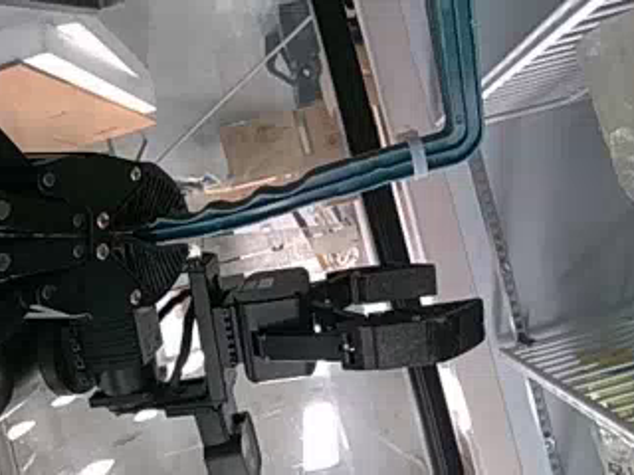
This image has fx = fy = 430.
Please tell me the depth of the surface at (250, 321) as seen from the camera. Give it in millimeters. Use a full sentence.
Along the camera's viewing axis, the surface at (250, 321) is 264 mm out.
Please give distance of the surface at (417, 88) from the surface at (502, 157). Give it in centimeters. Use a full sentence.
Going straight from the surface at (417, 88) to the surface at (502, 157) covers 13.8 cm.
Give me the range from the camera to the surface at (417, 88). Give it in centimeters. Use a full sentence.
In camera coordinates, the surface at (417, 88) has a depth of 54.0 cm.
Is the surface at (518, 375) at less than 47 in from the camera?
Yep
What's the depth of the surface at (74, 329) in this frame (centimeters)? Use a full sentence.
In this image, the depth of the surface at (74, 329) is roughly 28.7 cm.
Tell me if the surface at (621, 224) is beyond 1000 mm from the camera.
Nope
